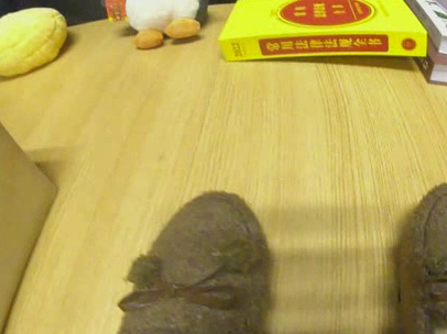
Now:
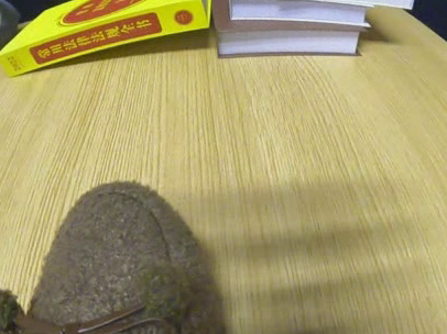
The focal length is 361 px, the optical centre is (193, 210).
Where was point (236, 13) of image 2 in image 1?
[443, 47]
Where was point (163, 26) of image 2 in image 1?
[390, 48]
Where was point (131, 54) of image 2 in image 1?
[351, 63]
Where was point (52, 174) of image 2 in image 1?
[331, 166]
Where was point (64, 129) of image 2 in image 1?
[325, 125]
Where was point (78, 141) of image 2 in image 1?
[345, 139]
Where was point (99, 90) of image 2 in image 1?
[343, 94]
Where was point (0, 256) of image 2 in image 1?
[299, 235]
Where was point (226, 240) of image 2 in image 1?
out of view
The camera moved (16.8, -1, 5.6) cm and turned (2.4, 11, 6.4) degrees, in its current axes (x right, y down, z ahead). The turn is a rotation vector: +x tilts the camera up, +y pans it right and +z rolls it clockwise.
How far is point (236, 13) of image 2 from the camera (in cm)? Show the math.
Same point in image 1: (443, 47)
Lens distortion: too large to triangulate
Depth: about 31.7 cm
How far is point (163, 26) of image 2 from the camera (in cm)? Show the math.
Same point in image 1: (390, 48)
Lens distortion: too large to triangulate
Depth: about 32.8 cm
